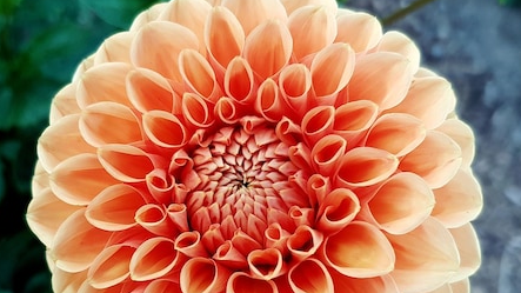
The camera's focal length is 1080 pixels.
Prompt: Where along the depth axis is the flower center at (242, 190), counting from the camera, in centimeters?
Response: Looks like 26.1 centimeters.

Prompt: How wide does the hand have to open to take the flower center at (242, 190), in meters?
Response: My estimate is 0.029 meters.

